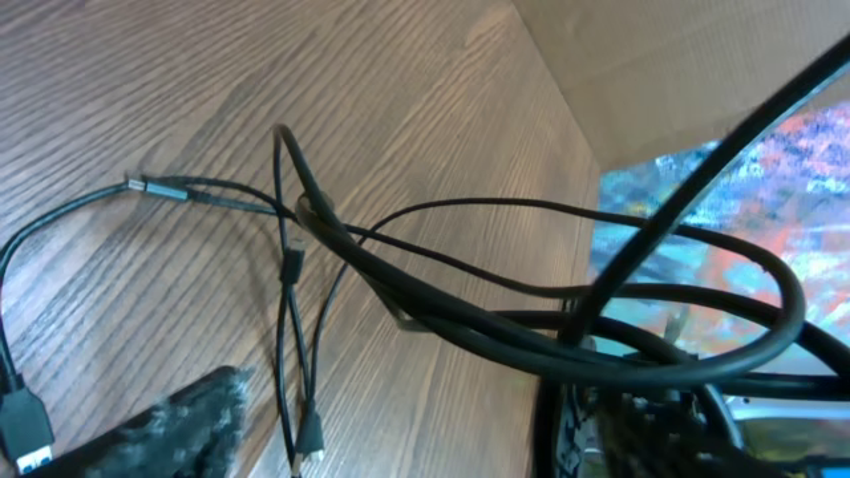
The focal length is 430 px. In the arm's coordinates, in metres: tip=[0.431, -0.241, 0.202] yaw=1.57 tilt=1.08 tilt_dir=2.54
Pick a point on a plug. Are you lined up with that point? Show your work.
Plug: pixel (24, 422)
Going straight down, the gripper lands at: (139, 394)
Error right in the picture ≈ -0.043 m
Error up in the picture ≈ -0.013 m
Picture right, in the arm's axes = (cos(yaw), sin(yaw)) = (cos(1.57), sin(1.57)) = (0.001, 1.000)
Picture up, in the arm's axes = (-sin(yaw), cos(yaw)) = (-1.000, 0.001)
Move = error right × picture right + error up × picture up = -0.043 × (0.001, 1.000) + (-0.013) × (-1.000, 0.001) = (0.013, -0.043) m
Goal = tip + move = (0.431, -0.241) + (0.013, -0.043) = (0.444, -0.284) m
Distance to move = √(0.013² + (-0.043)²) = 0.045 m
Lined up (within 0.02 m)? 0.045 ≥ 0.02, so no
